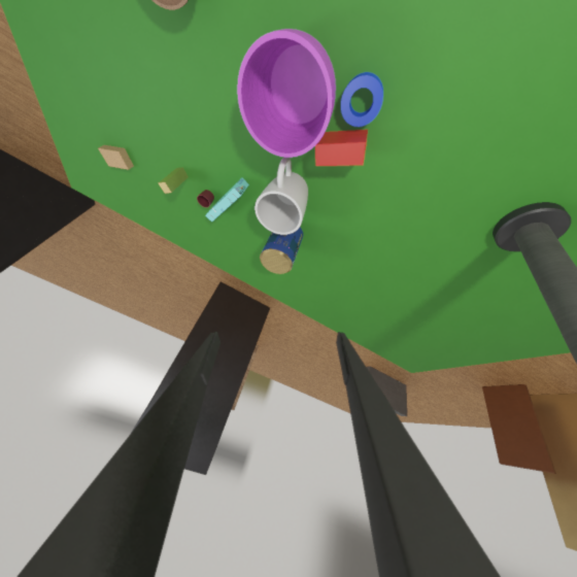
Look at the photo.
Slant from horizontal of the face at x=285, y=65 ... 0°
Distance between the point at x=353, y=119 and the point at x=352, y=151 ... 5 cm
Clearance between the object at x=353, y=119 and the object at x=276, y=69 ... 1 cm
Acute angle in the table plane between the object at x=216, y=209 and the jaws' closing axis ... 41°
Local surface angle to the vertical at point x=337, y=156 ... 90°
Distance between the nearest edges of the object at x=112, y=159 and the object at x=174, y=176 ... 12 cm
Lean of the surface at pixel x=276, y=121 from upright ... 17°
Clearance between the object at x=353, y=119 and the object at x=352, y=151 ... 1 cm
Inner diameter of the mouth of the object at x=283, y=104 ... 11 cm
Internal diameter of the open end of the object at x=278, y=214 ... 8 cm
